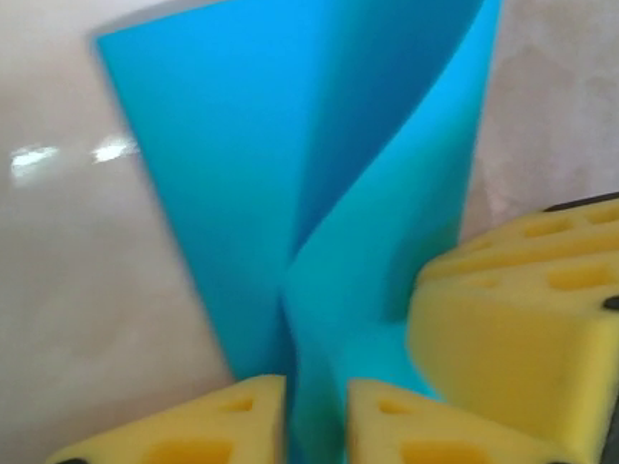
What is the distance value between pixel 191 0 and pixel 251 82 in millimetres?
15

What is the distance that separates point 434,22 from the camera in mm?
103

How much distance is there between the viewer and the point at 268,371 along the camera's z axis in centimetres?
9.5

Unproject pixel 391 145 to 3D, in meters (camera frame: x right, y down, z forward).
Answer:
(0.015, -0.016, 0.101)

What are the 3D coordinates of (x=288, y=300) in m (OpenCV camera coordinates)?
(-0.003, 0.011, 0.095)

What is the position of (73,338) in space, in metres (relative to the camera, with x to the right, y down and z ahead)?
(-0.032, 0.014, 0.078)

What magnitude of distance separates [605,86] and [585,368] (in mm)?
113

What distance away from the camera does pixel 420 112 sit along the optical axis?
10.3 centimetres

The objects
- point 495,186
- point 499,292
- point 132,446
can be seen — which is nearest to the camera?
point 132,446

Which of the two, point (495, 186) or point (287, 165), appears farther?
point (495, 186)

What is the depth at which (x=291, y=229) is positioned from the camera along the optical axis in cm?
9.4

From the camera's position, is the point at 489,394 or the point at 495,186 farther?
the point at 495,186

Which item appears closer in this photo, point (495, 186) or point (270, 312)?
point (270, 312)

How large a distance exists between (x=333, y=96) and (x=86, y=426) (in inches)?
2.49

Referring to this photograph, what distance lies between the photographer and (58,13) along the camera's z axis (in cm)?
7.2

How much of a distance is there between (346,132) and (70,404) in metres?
0.06

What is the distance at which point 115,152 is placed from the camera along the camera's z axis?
0.08 m

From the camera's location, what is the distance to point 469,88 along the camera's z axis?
108 millimetres

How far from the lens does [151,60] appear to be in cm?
7.8

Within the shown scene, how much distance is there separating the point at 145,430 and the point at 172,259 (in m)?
0.02

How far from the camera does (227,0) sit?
8.4 centimetres

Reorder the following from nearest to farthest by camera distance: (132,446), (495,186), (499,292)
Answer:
1. (132,446)
2. (499,292)
3. (495,186)

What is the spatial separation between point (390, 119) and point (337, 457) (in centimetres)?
6.1
